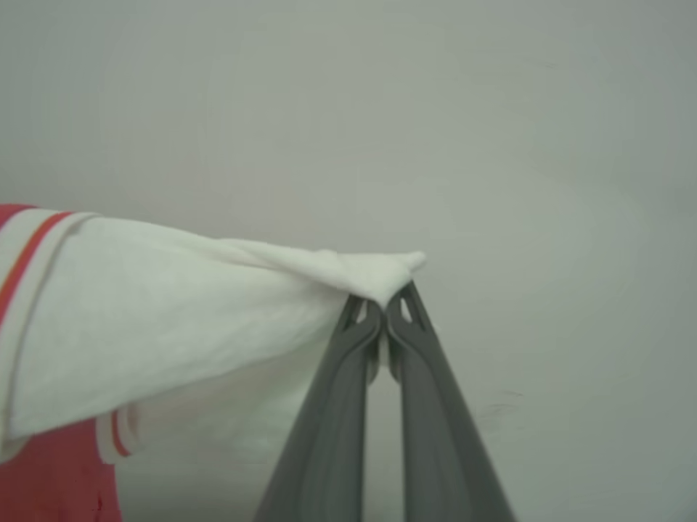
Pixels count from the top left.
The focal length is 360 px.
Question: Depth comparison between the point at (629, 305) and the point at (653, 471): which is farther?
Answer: Probably the point at (653, 471).

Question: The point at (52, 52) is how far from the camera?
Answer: Looks like 316 millimetres.

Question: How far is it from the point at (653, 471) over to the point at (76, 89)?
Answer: 926 millimetres or so.

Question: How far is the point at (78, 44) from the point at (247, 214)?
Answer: roughly 200 millimetres

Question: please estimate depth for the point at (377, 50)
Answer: The camera is 307 millimetres from the point at (377, 50).

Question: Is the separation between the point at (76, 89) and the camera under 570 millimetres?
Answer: Yes

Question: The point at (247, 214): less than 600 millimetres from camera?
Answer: Yes

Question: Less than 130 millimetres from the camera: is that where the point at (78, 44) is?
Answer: No

